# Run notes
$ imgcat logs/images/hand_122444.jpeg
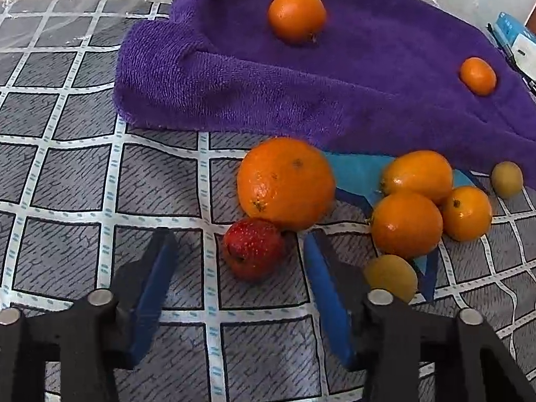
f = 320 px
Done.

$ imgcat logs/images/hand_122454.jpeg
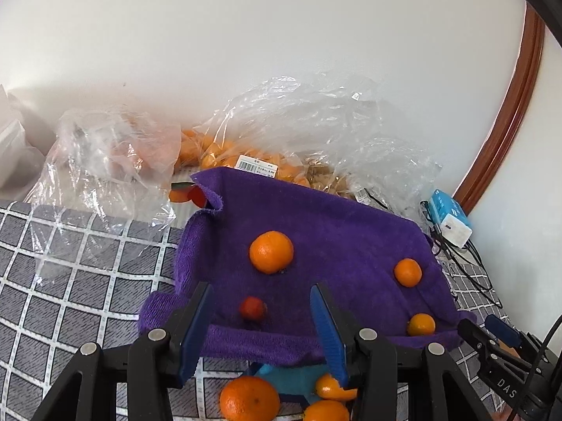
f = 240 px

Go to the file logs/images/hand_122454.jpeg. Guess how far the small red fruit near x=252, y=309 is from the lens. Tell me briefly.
Depth: 182 mm.

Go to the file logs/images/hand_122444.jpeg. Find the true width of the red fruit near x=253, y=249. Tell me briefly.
I'd estimate 24 mm.

